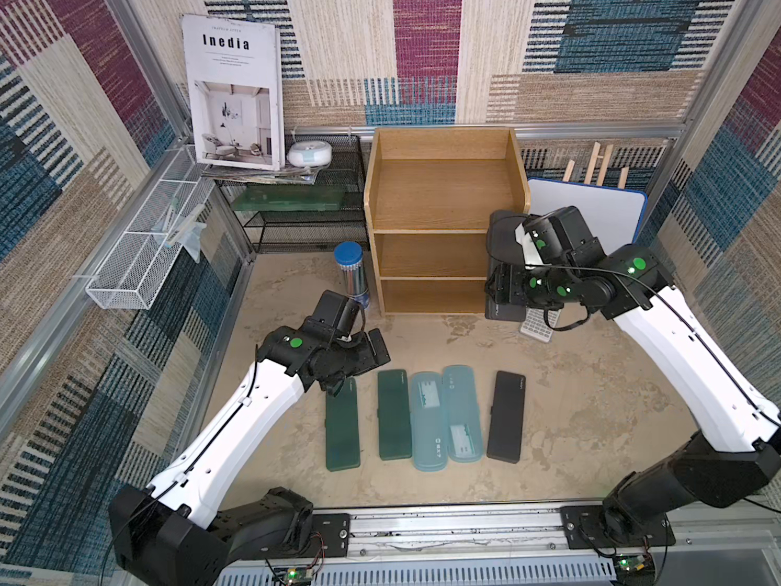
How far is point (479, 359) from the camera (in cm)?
99.5
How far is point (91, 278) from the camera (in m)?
0.646
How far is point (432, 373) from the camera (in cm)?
96.0
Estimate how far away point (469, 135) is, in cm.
92.4
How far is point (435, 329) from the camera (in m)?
1.057
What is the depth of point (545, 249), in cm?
52.0
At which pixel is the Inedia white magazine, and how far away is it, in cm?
(237, 89), 79.5 cm
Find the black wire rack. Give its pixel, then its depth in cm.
(332, 211), 95.9 cm
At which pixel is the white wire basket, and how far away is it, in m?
(127, 278), 0.707 m
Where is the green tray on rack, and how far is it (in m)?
(255, 198), 1.008 m
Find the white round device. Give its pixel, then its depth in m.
(301, 154), 0.873 m
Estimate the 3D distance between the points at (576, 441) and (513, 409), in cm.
14.7
